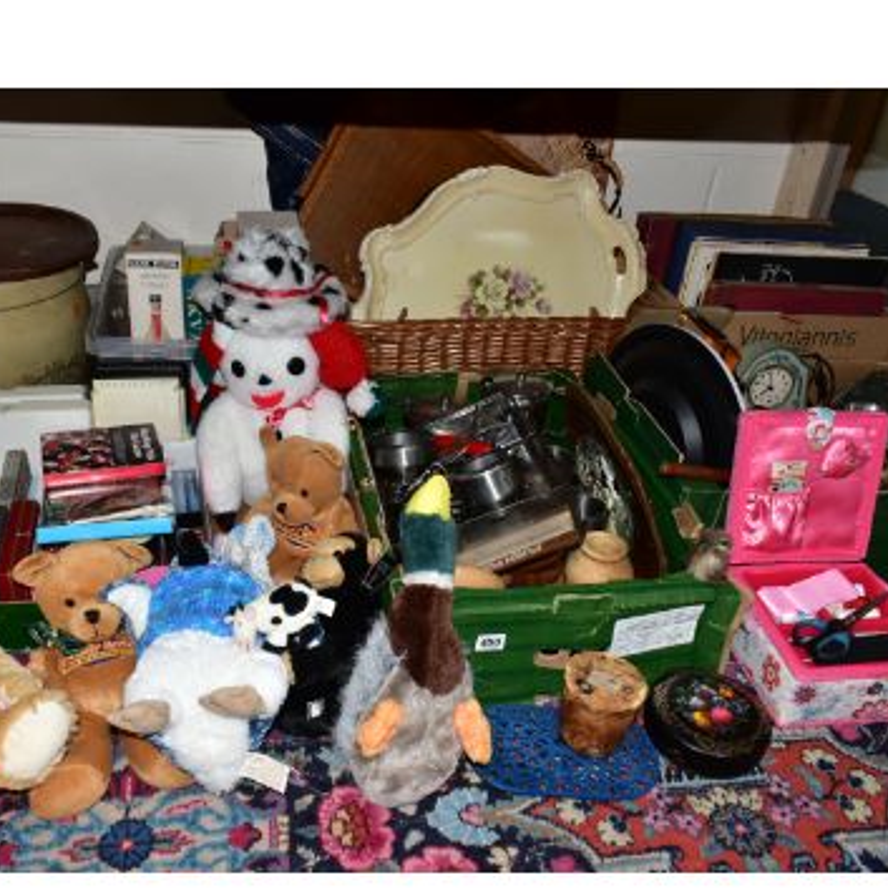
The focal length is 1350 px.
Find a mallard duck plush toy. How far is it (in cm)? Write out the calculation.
Location: (413, 672)
Edge pixels: (401, 803), (436, 476)
Span in the image = sqrt((436 - 401)^2 + (803 - 476)^2) = 329 px
Actual span ≈ 36.5 cm
Depth = focal length * actual span / span in the image = 1350 * 36.5 / 329 = 149.8 cm
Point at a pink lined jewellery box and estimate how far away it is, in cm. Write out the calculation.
Location: (806, 542)
Edge pixels: (786, 411), (851, 720)
Span in the image = sqrt((851 - 786)^2 + (720 - 411)^2) = 316 px
Actual span ≈ 40.8 cm
Depth = focal length * actual span / span in the image = 1350 * 40.8 / 316 = 174.3 cm
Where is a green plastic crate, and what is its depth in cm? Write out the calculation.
Location: (562, 615)
Edge pixels: (355, 428), (718, 665)
Span in the image = sqrt((718 - 355)^2 + (665 - 428)^2) = 434 px
Actual span ≈ 51.9 cm
Depth = focal length * actual span / span in the image = 1350 * 51.9 / 434 = 161.4 cm
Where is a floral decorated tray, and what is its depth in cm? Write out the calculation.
Location: (504, 252)
Edge pixels: (360, 260), (637, 242)
Span in the image = sqrt((637 - 360)^2 + (260 - 242)^2) = 278 px
Actual span ≈ 43.1 cm
Depth = focal length * actual span / span in the image = 1350 * 43.1 / 278 = 209.3 cm
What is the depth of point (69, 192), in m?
2.411
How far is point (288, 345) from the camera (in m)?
1.777
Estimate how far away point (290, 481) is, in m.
1.666
